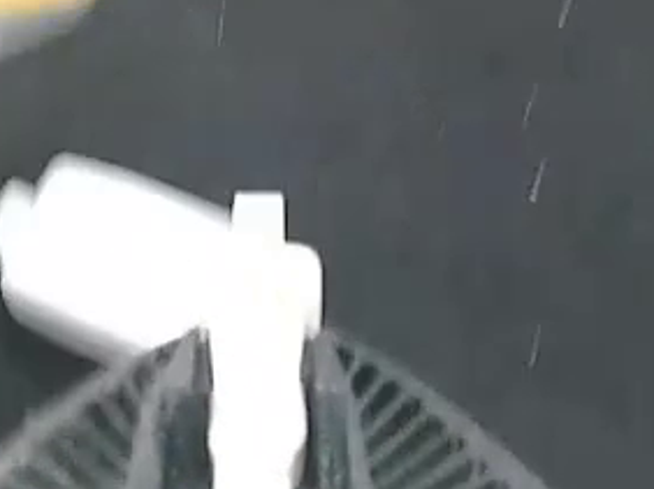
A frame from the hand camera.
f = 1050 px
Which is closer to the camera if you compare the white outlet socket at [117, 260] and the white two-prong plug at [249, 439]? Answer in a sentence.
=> Pretty sure it's the white two-prong plug.
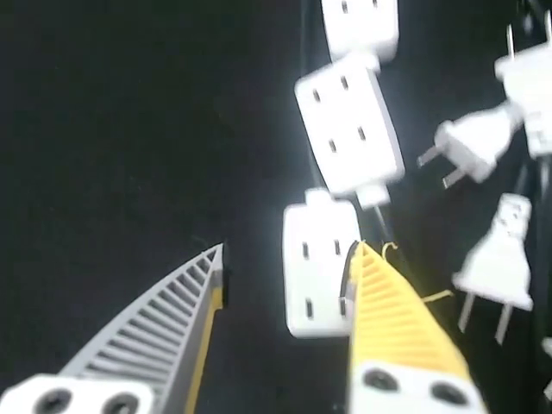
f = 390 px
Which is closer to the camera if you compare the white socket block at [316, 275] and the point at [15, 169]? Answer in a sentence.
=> Pretty sure it's the white socket block at [316, 275].
